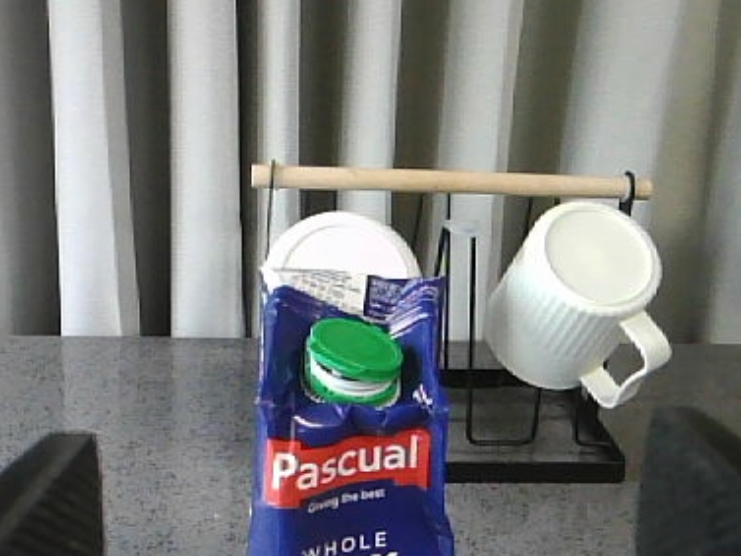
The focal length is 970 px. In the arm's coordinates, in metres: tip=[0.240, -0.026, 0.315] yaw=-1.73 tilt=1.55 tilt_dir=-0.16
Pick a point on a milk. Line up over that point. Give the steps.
Milk: at (346, 549)
Spot straight below the gripper: below the picture
Offset right in the picture ≈ 0.000 m
Offset up in the picture ≈ 0.143 m
Picture right, in the arm's axes = (cos(yaw), sin(yaw)) = (cos(-1.73), sin(-1.73)) = (-0.159, -0.987)
Picture up, in the arm's axes = (-sin(yaw), cos(yaw)) = (0.987, -0.159)
Move = offset right · picture right + offset up · picture up = 0.000 · (-0.159, -0.987) + 0.143 · (0.987, -0.159) = (0.141, -0.023) m
Goal = tip + move = (0.240, -0.026) + (0.141, -0.023) = (0.381, -0.049) m
Distance to move = √(0.141² + (-0.023)²) = 0.143 m
Lined up before the move (within 0.02 m)? 0.143 ≥ 0.02, so no
